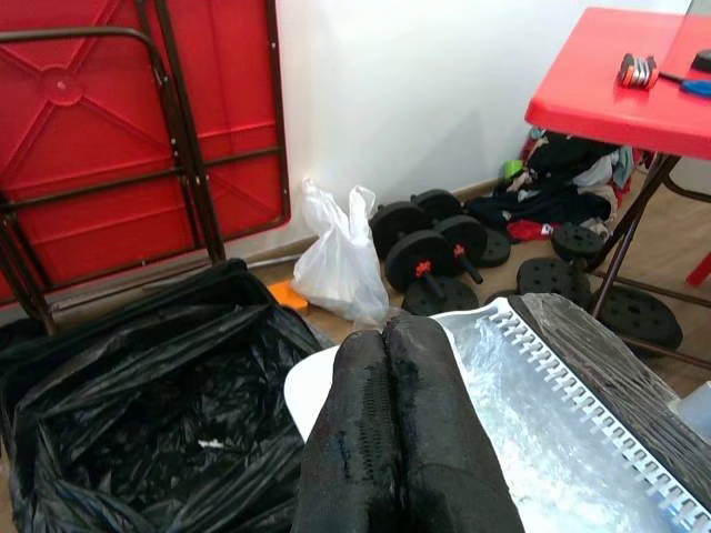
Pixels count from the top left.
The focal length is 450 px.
**Question:** If I'm looking through this camera, how far away is the spot at pixel (123,154)? Roughly is fine.
**Answer:** 96 cm

**Question:** camera to the open black rubbish bag at pixel (143,412) distance pls
Roughly is fine.
**Answer:** 83 cm

**Question:** The spot at pixel (283,493) from the open black rubbish bag at pixel (143,412), distance? Roughly is fine.
**Answer:** 30 cm

**Question:** How much distance separates the camera from the spot at pixel (279,355)? Roughly is fine.
**Answer:** 90 cm

**Question:** The spot at pixel (210,84) vs the spot at pixel (283,493): how much deeper into the scene is the first? Roughly is fine.
**Answer:** 20 cm

**Question:** How far is the spot at pixel (31,314) located from the spot at pixel (279,355)? Roughly is fine.
**Answer:** 56 cm

